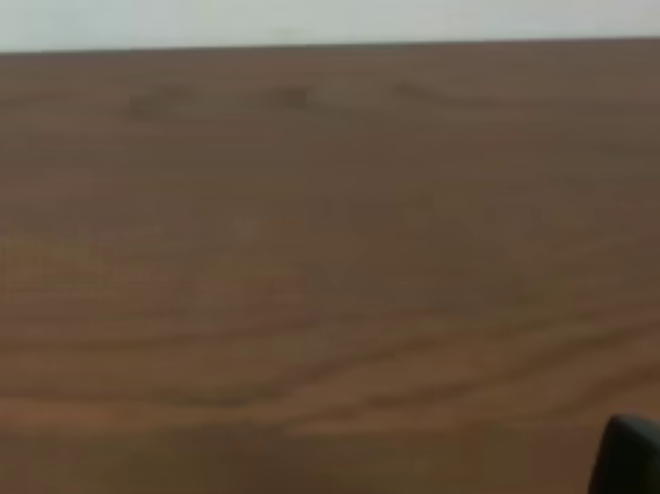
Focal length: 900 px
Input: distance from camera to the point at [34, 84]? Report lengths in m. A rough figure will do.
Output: 0.52 m
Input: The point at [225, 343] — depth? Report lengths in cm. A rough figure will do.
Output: 35 cm
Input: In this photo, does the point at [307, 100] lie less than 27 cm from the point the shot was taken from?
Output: no
